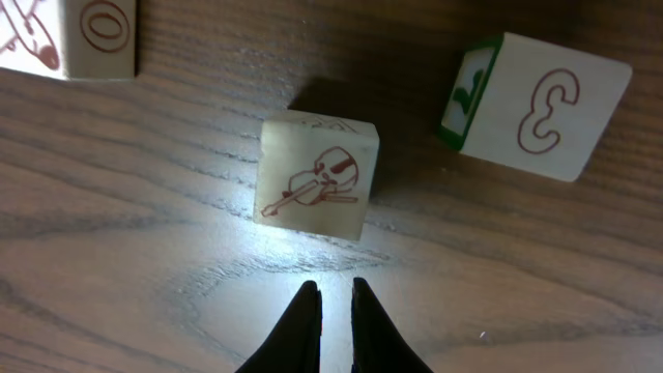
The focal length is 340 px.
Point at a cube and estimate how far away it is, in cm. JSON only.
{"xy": [67, 37], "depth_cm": 8.5}
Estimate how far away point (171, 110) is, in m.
0.117
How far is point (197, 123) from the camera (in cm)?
11.8
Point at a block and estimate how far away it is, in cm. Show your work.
Location: (537, 93)
Edge pixels: (517, 168), (551, 44)
Apparent span = sqrt((551 - 517)^2 + (168 - 44)^2) = 129 px
Physical span ≈ 2.9 cm
Depth = focal length * physical span / apparent span = 340 * 2.9 / 129 = 7.6 cm
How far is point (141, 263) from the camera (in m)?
0.137
